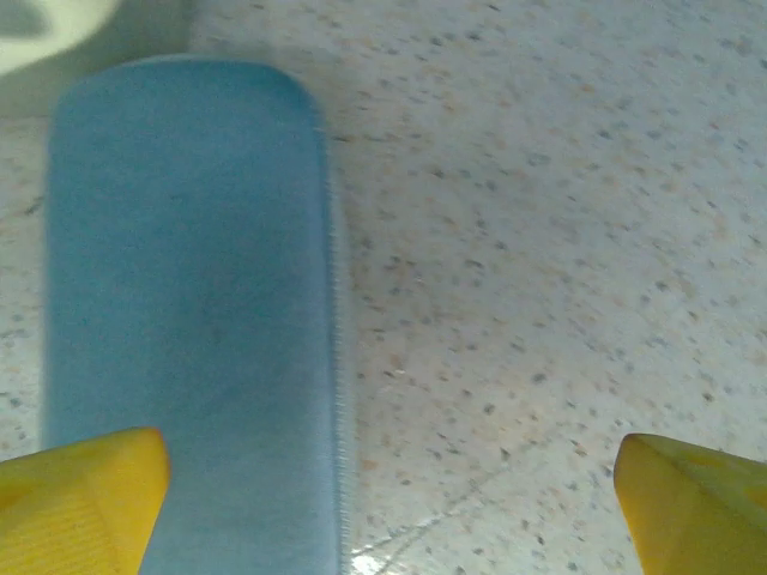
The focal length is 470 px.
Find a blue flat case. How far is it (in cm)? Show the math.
Position in the image: (180, 312)
Opposite edges: (44, 315), (339, 315)
Size in pixels = 339 − 44 = 295 px
Real size ≈ 7.5 cm
Distance from the camera = focal length × real size ÷ size in pixels = 470 × 7.5 ÷ 295 = 11.9 cm
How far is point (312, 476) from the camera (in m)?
0.118
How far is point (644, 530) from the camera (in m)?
0.085
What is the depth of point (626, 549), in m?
0.147
